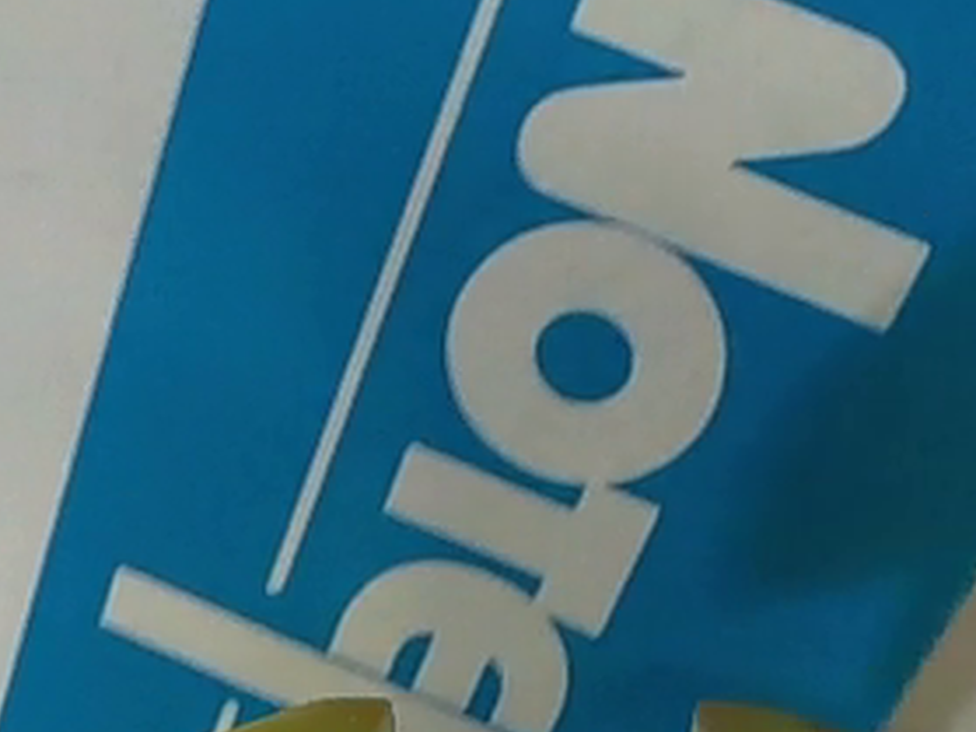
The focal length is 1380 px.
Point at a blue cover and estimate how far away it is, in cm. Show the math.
Position in the image: (697, 141)
Edges: (142, 242), (971, 582)
Apparent size = √((971 − 142)² + (582 − 242)²) = 896 px
Actual size ≈ 6.1 cm
Distance = focal length × actual size / apparent size = 1380 × 6.1 / 896 = 9.4 cm
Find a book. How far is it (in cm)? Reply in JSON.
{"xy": [201, 134], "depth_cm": 9.2}
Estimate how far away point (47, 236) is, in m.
0.096
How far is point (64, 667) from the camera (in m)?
0.109
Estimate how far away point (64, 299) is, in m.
0.098
